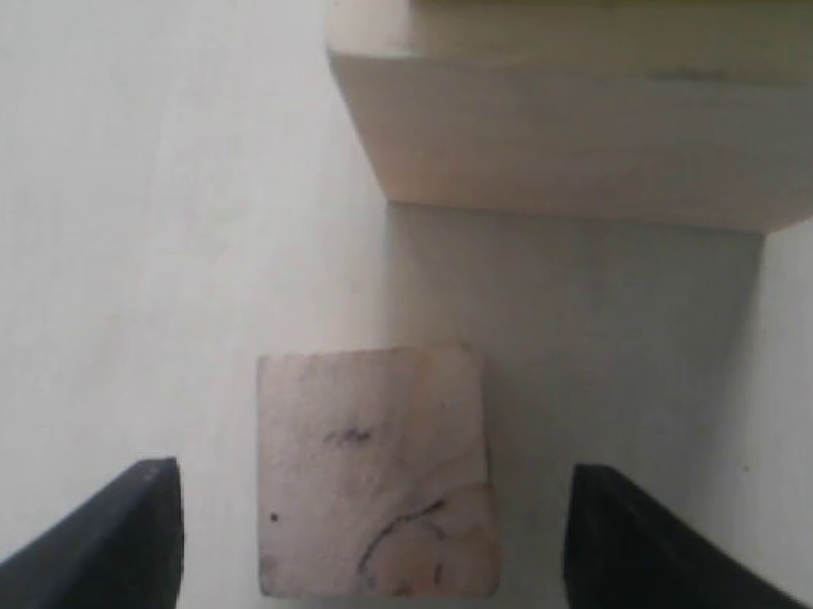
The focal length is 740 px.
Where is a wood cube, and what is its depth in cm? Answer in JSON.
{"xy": [374, 507], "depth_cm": 12.1}
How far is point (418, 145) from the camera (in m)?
0.116
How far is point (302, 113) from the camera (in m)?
0.167
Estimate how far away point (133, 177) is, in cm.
17.0
